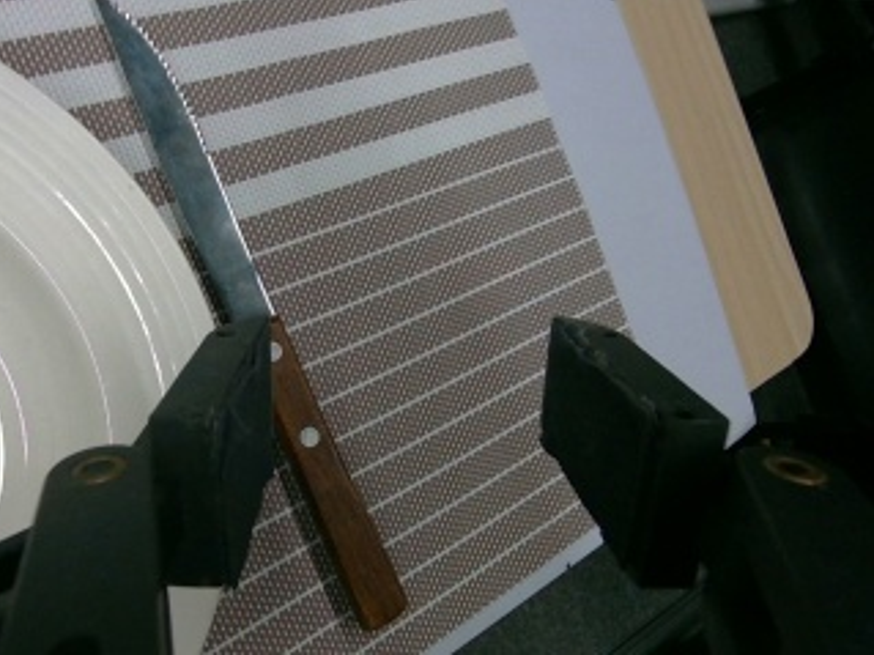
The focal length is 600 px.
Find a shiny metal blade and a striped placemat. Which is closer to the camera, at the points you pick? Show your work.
Shiny metal blade: pixel (184, 163), depth ≈ 18.0 cm
Striped placemat: pixel (384, 141), depth ≈ 20.7 cm
Depths: 18.0 < 20.7
Closer: shiny metal blade
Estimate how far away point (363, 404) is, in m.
0.194
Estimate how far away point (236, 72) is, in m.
0.189
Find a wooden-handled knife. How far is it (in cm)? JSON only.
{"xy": [368, 574], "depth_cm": 17.8}
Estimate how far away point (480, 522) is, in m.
0.207
